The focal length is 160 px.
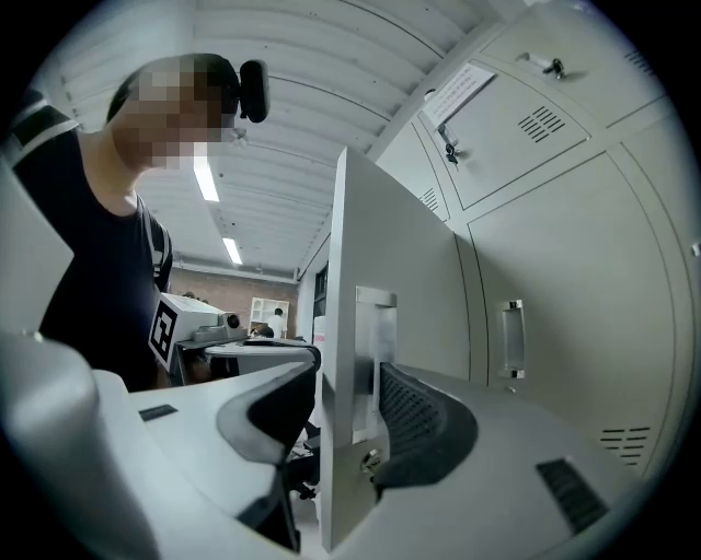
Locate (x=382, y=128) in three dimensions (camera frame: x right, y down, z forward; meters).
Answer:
(0.312, -1.390, 1.168)

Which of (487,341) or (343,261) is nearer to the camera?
(343,261)

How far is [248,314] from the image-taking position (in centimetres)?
396.1

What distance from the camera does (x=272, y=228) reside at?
267.9 cm

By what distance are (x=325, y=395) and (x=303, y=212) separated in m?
2.587

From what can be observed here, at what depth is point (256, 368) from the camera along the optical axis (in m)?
0.124

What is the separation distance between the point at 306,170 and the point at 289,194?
0.458 metres

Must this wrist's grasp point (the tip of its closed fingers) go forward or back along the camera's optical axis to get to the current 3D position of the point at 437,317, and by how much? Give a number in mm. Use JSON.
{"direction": "forward", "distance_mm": 42}

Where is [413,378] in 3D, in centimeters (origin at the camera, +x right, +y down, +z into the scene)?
(3.1, 4.7, 7.0)

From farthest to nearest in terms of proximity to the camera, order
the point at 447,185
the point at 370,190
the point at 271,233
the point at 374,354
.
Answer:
the point at 271,233
the point at 447,185
the point at 370,190
the point at 374,354

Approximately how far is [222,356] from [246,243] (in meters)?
3.696

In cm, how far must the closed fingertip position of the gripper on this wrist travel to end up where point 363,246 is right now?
8.0

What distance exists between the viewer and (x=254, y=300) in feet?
13.291

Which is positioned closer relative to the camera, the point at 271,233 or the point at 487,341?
the point at 487,341

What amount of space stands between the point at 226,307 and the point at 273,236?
2.540m

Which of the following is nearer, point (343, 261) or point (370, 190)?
point (343, 261)

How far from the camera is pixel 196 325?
139mm

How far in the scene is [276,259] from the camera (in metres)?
3.883

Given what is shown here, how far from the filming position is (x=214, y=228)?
2.448 metres

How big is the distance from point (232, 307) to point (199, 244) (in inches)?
71.51

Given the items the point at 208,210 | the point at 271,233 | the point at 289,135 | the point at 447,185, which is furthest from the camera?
the point at 271,233

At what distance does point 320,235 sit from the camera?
2808mm

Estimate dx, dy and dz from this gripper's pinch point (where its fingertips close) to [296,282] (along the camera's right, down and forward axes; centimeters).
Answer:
(-141.6, -3.6, 433.8)

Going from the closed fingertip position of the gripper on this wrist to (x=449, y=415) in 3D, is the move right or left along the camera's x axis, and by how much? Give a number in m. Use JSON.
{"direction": "right", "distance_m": 0.042}

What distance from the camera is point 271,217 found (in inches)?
94.03

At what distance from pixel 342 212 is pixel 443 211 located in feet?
0.944

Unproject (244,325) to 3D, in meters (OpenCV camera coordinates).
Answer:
(-2.701, 1.133, 3.878)
